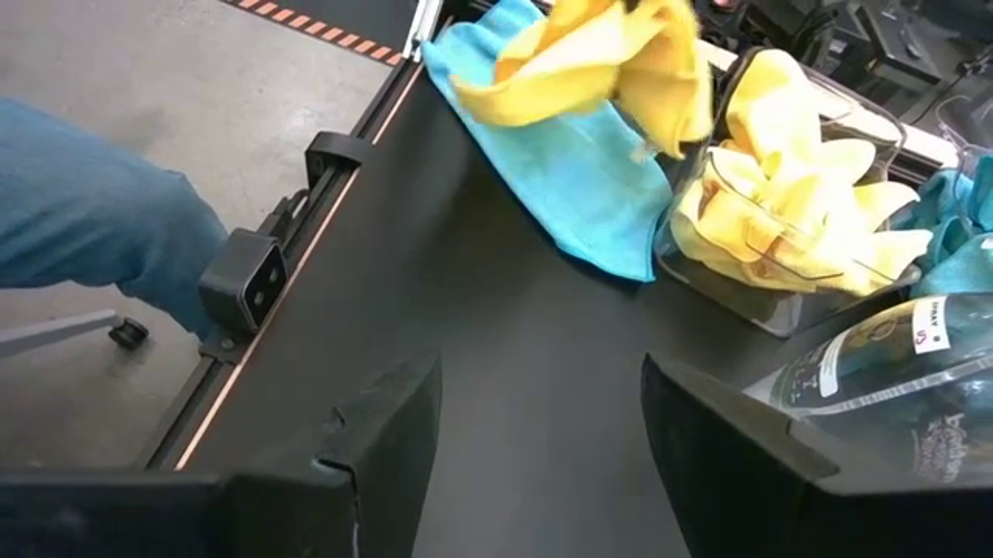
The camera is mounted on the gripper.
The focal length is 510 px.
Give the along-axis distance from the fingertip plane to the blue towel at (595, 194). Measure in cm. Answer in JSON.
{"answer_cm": 35.0}

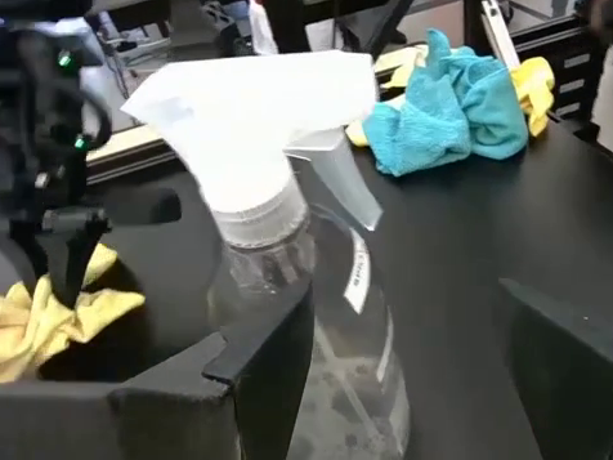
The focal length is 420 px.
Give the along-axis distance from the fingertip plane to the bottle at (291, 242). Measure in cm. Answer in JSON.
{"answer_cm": 4.4}

